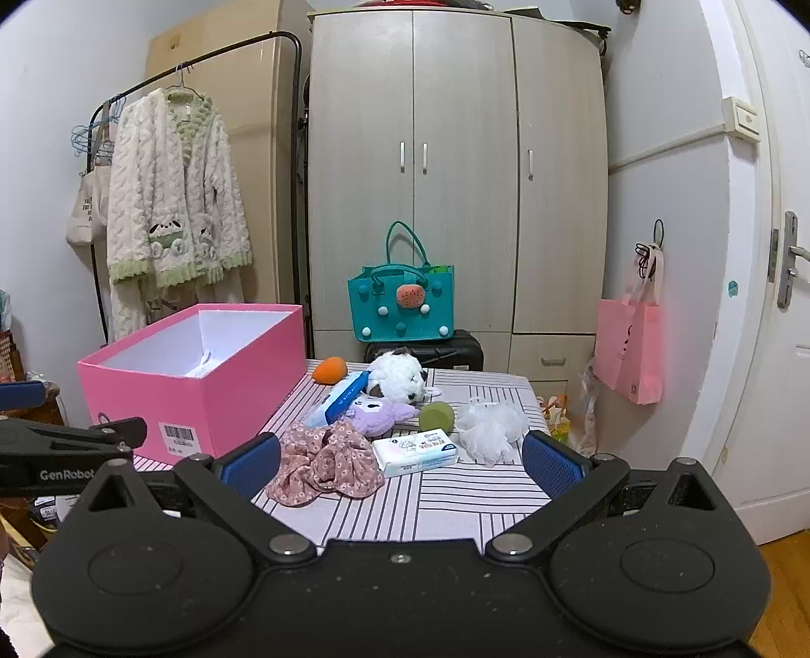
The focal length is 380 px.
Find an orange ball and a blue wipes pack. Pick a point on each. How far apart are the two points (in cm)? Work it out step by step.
Orange ball: pixel (329, 369), depth ≈ 54.7 cm
Blue wipes pack: pixel (339, 397), depth ≈ 41.4 cm
Gap across the image ≈ 4.4 cm
Depth gap = 54.7 − 41.4 = 13.3 cm
Distance = √(gap across the image² + depth gap²) = √(4.4² + 13.3²) = 14.0 cm
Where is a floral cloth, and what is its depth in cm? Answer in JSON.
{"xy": [324, 463], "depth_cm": 32.3}
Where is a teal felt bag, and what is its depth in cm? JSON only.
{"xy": [400, 303], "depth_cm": 106.3}
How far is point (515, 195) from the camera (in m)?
1.146
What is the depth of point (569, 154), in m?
1.083
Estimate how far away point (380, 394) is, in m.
0.458
